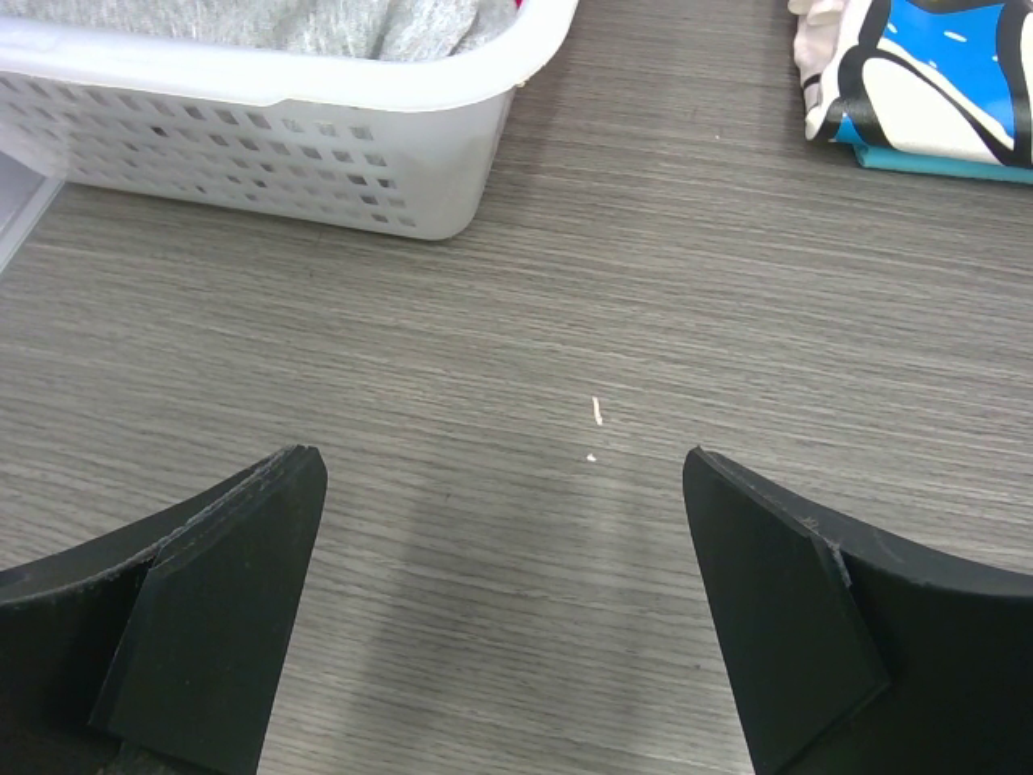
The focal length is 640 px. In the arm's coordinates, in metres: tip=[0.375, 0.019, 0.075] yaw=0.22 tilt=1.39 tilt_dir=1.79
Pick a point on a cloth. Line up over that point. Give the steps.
Cloth: pixel (399, 31)
Spot straight below the gripper: (510, 539)
Offset right in the image: about -0.030 m
Offset up in the image: about 0.129 m
Image right, in the arm's axes = (cos(yaw), sin(yaw)) = (cos(0.22), sin(0.22)) = (0.976, 0.218)
Image up, in the arm's axes = (-sin(yaw), cos(yaw)) = (-0.218, 0.976)
Move = offset right * image right + offset up * image up = -0.030 * (0.976, 0.218) + 0.129 * (-0.218, 0.976) = (-0.057, 0.119) m
Goal = tip + move = (0.375, 0.019) + (-0.057, 0.119) = (0.318, 0.138) m
Length of the move = sqrt((-0.057)^2 + 0.119^2) = 0.132 m
Lined up already (within 0.02 m)? 0.132 >= 0.02, so no
